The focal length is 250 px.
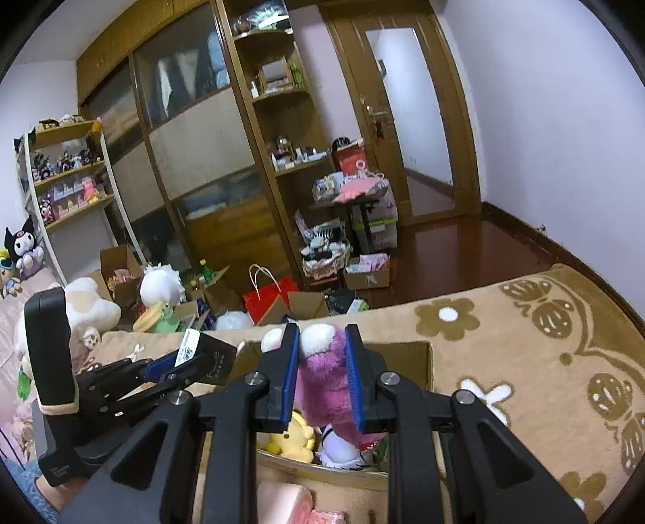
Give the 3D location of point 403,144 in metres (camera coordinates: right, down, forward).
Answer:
(0.630, -0.950, 1.679)

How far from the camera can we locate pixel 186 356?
17.8cm

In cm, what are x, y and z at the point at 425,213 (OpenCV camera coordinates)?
(86.4, -45.2, 191.2)

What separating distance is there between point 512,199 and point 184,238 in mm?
2285

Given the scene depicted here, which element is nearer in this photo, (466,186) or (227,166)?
(227,166)

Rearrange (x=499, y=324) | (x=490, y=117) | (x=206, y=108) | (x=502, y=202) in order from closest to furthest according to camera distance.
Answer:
(x=499, y=324)
(x=206, y=108)
(x=490, y=117)
(x=502, y=202)

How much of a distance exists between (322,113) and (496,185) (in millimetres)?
1433

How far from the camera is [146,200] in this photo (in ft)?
4.384

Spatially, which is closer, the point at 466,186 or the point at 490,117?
the point at 490,117

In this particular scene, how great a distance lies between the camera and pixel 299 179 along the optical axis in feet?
4.737

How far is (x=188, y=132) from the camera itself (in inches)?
44.15

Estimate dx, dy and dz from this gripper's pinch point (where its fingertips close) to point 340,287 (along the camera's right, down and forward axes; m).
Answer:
(0.097, 0.069, 1.194)

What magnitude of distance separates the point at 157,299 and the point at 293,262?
2.583ft

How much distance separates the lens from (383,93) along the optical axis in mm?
1461

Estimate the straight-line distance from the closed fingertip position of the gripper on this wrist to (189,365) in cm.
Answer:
11.9

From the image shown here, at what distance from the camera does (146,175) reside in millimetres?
1247

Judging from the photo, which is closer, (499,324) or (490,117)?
(499,324)

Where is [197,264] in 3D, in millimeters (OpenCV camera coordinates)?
(-841, -24, 1546)

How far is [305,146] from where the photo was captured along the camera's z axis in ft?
4.526

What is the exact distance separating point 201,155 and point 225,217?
41.8 centimetres

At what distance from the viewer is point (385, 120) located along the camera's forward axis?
1.550 metres

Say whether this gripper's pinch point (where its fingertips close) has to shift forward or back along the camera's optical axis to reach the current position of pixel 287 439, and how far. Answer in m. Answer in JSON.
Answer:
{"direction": "forward", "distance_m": 0.112}

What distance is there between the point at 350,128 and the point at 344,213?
652 millimetres

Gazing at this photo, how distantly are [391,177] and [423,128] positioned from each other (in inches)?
19.43

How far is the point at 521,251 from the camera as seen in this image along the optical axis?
121.8 centimetres

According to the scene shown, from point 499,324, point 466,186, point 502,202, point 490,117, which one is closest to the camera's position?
point 499,324

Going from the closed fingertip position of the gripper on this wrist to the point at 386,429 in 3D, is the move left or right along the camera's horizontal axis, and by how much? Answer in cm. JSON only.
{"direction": "right", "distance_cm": 1.9}
